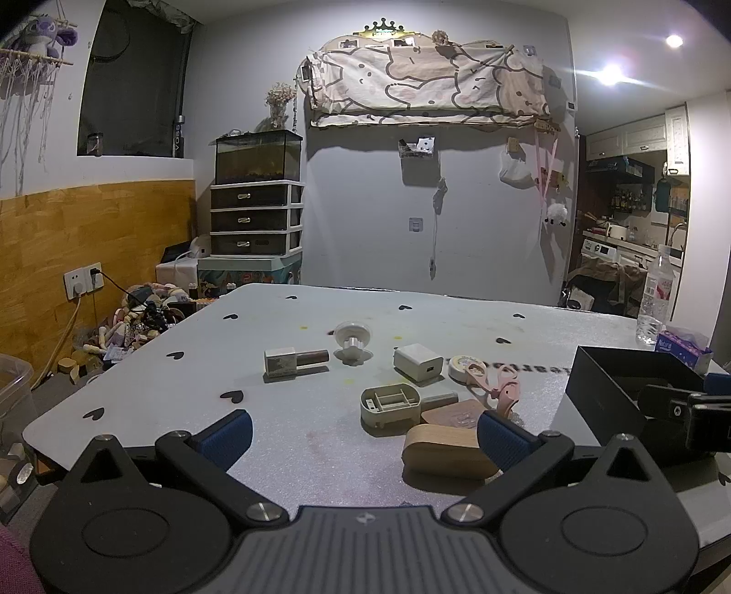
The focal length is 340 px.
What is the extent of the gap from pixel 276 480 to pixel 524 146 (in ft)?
4.604

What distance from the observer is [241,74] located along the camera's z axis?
45.49 inches

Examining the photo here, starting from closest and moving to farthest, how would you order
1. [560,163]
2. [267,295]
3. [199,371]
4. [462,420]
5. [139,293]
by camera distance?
[462,420] < [199,371] < [267,295] < [139,293] < [560,163]

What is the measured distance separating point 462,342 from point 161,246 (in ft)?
4.172

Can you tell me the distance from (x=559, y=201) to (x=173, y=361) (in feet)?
4.651

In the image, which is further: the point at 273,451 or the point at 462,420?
the point at 462,420

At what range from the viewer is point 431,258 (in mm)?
1360

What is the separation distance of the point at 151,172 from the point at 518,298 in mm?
1635

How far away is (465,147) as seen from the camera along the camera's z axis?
116.5cm

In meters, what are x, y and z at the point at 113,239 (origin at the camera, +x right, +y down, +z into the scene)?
(-0.908, -0.342, 0.954)

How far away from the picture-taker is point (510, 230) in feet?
4.130

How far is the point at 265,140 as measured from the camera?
110.0cm

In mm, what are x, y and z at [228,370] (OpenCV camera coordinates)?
(-187, 51, 439)

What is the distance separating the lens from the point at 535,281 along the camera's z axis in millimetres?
1316

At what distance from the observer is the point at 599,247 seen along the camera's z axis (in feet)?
8.214

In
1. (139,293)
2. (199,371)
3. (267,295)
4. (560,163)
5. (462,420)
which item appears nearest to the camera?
(462,420)

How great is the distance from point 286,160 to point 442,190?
2.021 feet

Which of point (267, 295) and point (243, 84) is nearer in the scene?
point (267, 295)

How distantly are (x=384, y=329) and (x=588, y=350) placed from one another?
0.347 m

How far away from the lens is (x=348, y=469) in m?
0.290

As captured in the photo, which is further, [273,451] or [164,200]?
[164,200]

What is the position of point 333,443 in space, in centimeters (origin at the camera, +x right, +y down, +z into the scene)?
(-3.1, 10.8, 32.2)

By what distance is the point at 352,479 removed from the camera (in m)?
0.279
